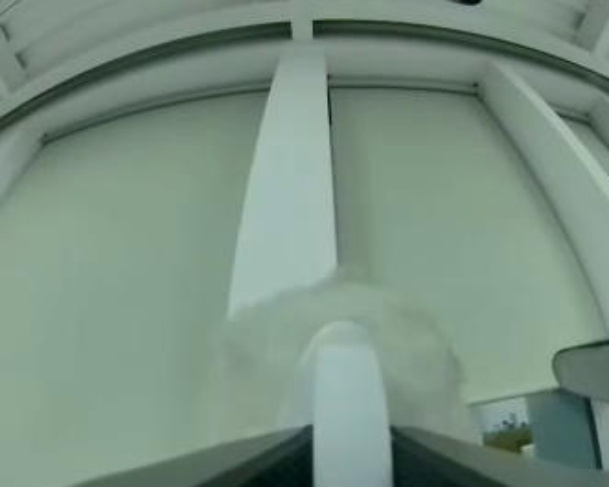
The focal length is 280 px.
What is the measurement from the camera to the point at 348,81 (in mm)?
1309

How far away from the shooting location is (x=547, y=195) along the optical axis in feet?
2.575

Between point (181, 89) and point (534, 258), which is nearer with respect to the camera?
point (534, 258)

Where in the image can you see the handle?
[348,438]

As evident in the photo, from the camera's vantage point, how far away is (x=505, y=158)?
923 millimetres

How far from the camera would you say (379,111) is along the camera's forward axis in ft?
3.766

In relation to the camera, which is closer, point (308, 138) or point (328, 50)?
point (308, 138)

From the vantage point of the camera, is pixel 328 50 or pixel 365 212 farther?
pixel 328 50

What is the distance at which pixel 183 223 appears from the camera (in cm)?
86.2

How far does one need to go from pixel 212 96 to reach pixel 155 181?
24.98 inches

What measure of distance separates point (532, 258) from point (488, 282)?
0.198 meters

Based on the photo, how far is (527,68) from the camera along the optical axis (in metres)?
1.122

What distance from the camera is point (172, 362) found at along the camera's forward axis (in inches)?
23.73

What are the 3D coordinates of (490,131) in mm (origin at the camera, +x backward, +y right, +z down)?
(-1045, 796, -533)

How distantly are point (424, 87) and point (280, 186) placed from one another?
1118 mm

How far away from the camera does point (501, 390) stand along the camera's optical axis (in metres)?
0.451

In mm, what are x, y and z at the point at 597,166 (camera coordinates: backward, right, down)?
(-612, 931, -306)

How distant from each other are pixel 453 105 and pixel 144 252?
55.96 inches
